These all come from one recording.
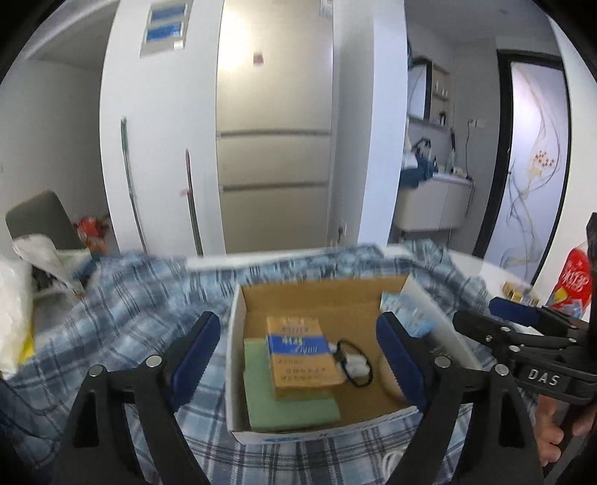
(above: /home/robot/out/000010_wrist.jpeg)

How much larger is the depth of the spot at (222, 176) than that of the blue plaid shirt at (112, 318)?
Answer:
Around 73.0 centimeters deeper.
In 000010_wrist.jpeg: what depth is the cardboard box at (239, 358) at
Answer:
Its depth is about 19.9 centimeters.
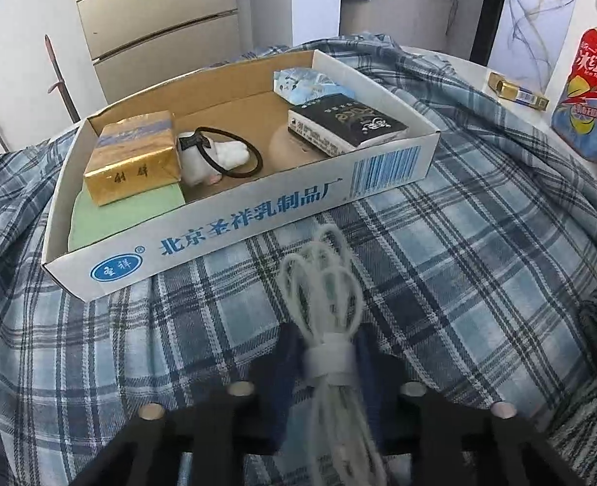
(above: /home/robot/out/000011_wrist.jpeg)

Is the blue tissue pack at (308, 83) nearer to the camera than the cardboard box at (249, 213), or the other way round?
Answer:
The cardboard box is in front.
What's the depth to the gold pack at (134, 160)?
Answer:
Close to 13.4 centimeters.
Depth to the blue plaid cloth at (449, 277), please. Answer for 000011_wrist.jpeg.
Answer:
Somewhere near 14.9 centimeters.
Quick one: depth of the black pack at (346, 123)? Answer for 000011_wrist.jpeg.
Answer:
The camera is 16.5 centimeters from the black pack at (346, 123).
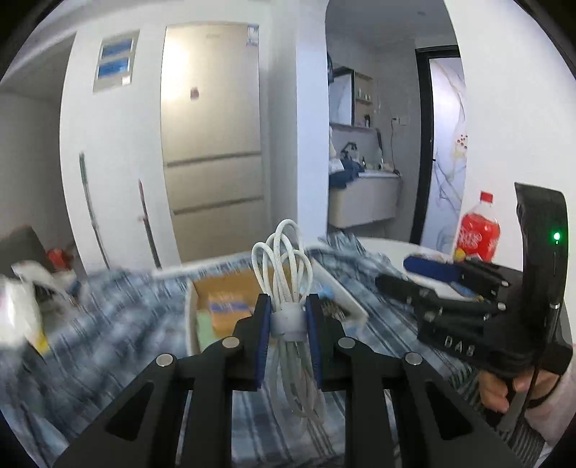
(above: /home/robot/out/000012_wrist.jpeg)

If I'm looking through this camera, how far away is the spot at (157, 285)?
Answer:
Its depth is about 40.7 centimeters.
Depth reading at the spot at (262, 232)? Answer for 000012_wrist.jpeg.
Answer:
Roughly 129.3 centimeters.
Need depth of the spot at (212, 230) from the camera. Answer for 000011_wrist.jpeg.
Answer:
Maybe 14.9 centimeters.
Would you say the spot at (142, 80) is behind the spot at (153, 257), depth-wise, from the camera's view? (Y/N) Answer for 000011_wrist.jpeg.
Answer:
Y
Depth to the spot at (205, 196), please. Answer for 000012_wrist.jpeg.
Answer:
108.1 centimeters, roughly.
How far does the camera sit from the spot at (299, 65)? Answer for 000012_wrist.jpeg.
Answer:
It's 105.9 centimeters away.
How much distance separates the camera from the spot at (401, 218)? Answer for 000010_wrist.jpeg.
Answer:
143.5 centimeters.
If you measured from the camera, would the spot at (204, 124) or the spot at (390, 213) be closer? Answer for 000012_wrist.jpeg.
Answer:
Going with the spot at (204, 124).
